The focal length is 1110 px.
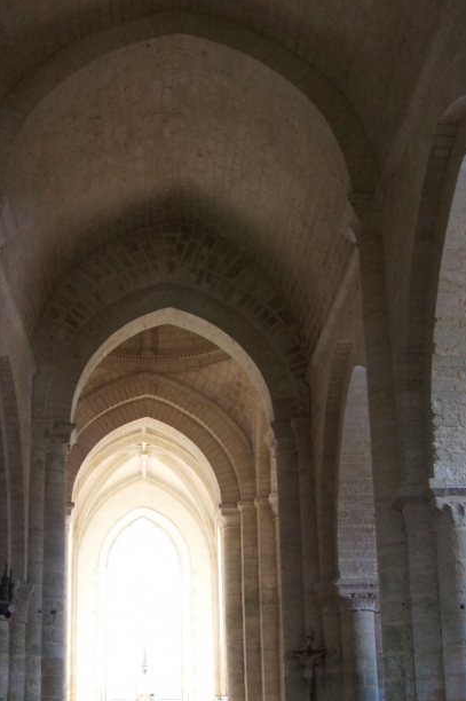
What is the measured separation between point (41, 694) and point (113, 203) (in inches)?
330

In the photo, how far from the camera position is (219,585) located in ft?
99.9

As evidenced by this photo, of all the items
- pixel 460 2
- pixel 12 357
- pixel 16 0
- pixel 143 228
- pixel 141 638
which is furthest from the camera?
pixel 141 638

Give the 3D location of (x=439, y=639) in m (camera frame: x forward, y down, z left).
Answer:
(11.68, 3.06, -2.18)

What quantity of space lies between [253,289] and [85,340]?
123 inches

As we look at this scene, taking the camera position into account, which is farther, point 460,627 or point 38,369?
point 38,369

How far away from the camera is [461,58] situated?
10.6 meters

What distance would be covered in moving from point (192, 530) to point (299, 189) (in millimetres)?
22504

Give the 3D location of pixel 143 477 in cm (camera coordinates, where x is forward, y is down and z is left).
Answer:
(3671, 422, 298)

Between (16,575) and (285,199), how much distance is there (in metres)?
7.29

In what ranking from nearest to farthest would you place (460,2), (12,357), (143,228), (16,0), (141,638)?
(460,2) → (16,0) → (12,357) → (143,228) → (141,638)

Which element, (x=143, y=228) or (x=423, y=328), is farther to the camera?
(x=143, y=228)

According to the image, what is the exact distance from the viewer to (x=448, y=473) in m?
11.9

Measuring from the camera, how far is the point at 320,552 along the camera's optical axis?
18.6 metres

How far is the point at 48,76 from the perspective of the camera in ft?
46.4

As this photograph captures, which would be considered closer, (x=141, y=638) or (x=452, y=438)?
(x=452, y=438)

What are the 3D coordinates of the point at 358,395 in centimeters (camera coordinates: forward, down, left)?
(1717, 70, -194)

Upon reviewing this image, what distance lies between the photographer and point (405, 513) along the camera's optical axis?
12.1 m

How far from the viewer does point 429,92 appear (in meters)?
11.7

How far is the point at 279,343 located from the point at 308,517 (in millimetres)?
3122

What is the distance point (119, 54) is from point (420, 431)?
6.58m

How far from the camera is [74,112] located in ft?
50.7

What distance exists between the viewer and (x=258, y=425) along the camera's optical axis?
82.2 ft
